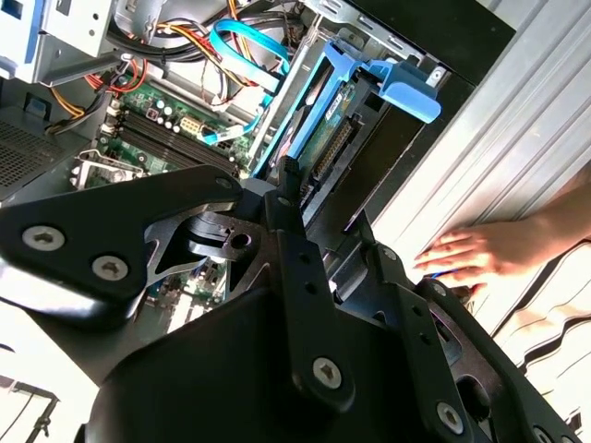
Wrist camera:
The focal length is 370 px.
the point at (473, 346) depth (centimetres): 10.1
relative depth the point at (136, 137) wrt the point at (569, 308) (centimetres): -10.0
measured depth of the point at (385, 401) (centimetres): 7.2
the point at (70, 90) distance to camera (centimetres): 38.4
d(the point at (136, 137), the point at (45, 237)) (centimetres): 36.2
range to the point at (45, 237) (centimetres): 6.8
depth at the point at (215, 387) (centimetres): 6.1
